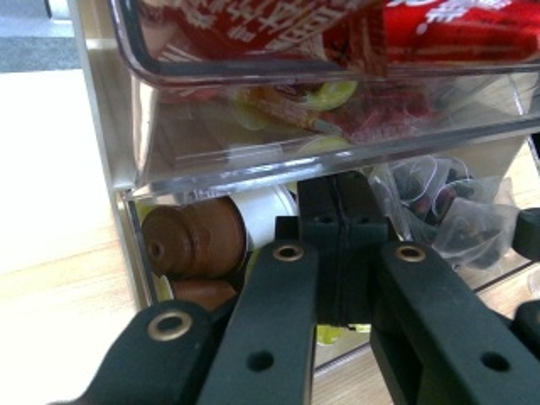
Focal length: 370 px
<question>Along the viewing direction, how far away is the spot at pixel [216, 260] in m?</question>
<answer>0.172m</answer>
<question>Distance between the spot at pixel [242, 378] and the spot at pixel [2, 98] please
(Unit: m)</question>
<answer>0.355m</answer>
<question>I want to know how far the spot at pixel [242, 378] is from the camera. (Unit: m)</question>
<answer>0.048m</answer>
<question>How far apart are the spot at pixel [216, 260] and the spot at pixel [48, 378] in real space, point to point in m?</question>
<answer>0.117m</answer>
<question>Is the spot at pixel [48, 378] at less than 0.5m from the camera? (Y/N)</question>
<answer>Y</answer>
